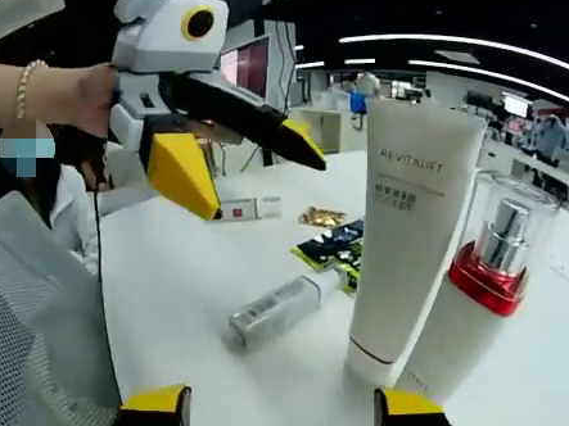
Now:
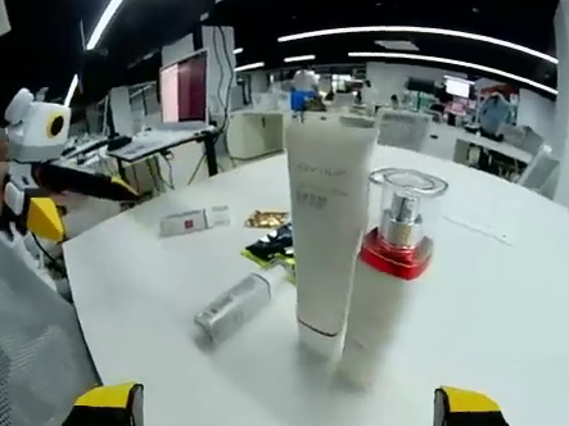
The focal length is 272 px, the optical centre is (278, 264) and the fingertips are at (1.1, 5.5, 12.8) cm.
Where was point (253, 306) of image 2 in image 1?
[298, 313]
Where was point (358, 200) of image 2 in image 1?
[454, 205]
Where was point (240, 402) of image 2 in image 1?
[267, 423]
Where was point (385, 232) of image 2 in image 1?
[483, 250]
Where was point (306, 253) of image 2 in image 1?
[377, 260]
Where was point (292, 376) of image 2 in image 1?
[332, 401]
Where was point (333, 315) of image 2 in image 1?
[394, 338]
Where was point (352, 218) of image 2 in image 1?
[443, 226]
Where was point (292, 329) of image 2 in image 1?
[340, 347]
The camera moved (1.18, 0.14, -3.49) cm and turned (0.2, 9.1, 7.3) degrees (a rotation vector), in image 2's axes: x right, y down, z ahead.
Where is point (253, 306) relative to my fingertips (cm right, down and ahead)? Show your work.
Same point in image 1: (298, 313)
Lens distortion: small
Without the rotation = (298, 313) rotated by (-0.2, -9.1, -7.3) degrees = (261, 314)
Disparity in x = 261 - 253 = 8 px, too small to triangulate
Estimated depth: about 28.0 cm
Right of the camera = (x - centre x) * depth / focal length = (253 - 278) * 28.0 / 272 = -2.6 cm
Down from the camera = (y - centre y) * depth / focal length = (306 - 264) * 28.0 / 272 = 4.3 cm
Offset = (right, down, depth) - fingertips = (-2.6, 4.3, 28.0) - (1.1, 5.5, 12.8) = (-3.7, -1.2, 15.2) cm
Between the fingers? no
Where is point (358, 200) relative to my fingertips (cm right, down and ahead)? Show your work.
Same point in image 1: (454, 205)
Lens distortion: too large to triangulate
Estimated depth: about 14.6 cm
Right of the camera: about 4.5 cm
Down from the camera: about -3.6 cm
Offset = (right, down, depth) - fingertips = (4.5, -3.6, 14.6) - (1.1, 5.5, 12.8) = (3.4, -9.1, 1.8) cm
Between the fingers? no
